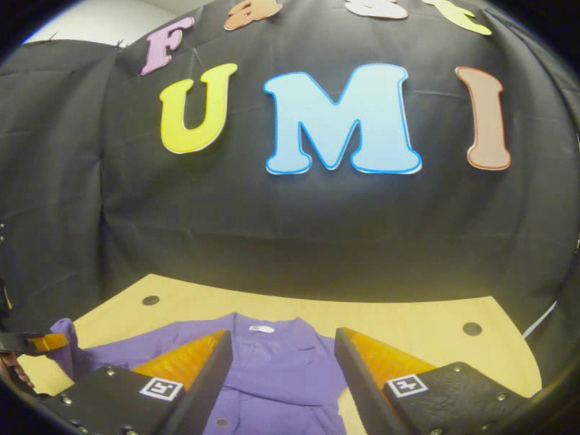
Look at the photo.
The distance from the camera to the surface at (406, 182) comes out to 44 cm.
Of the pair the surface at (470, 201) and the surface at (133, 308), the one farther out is the surface at (133, 308).
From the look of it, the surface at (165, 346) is 34 cm from the camera.
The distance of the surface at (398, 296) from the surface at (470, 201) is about 32 cm.
